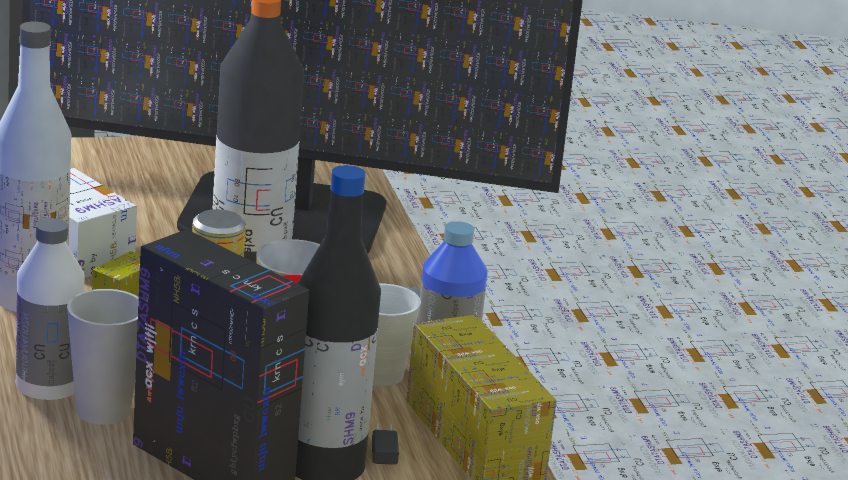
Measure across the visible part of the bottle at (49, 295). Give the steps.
Real size ~ 17.9 cm
Edge pixels: (47, 399), (51, 218)
Size in pixels = sqrt((51 - 47)**2 + (399 - 218)**2) = 181 px
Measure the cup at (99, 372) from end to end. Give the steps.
Real size ~ 12.7 cm
Edge pixels: (98, 423), (103, 289)
Size in pixels = sqrt((103 - 98)**2 + (423 - 289)**2) = 134 px
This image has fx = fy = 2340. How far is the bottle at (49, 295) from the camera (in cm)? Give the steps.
Depth = focal length * real size / size in pixels = 2340 * 17.9 / 181 = 231.4 cm
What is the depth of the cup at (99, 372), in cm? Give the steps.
Depth = focal length * real size / size in pixels = 2340 * 12.7 / 134 = 221.8 cm
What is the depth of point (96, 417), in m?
2.223
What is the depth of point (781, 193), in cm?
491.3
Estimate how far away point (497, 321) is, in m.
4.277
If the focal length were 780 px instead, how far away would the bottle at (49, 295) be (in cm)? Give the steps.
Depth = focal length * real size / size in pixels = 780 * 17.9 / 181 = 77.1 cm
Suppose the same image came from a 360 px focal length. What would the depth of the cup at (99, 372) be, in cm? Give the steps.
Depth = focal length * real size / size in pixels = 360 * 12.7 / 134 = 34.1 cm
